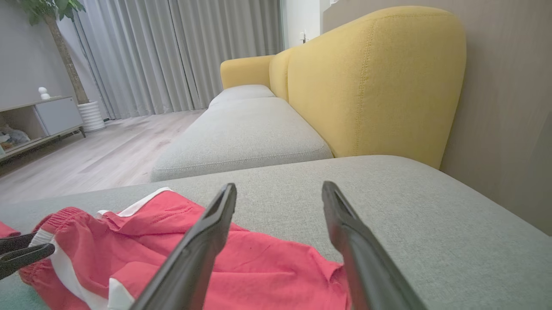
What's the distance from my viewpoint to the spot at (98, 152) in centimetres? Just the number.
190
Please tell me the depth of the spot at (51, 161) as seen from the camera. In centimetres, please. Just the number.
180
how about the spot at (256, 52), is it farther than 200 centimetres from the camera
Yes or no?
Yes.
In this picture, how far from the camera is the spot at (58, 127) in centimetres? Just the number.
209
